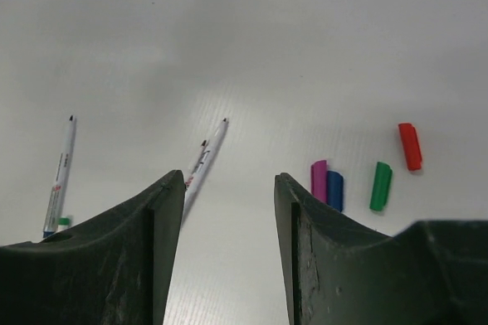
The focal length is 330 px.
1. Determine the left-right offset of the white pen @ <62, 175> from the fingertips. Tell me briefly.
The side-to-side move that centers the gripper on the white pen @ <62, 175> is 7.6 inches left.
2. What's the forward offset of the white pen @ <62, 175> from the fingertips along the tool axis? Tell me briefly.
The approach depth from the fingertips to the white pen @ <62, 175> is about 4.4 inches.
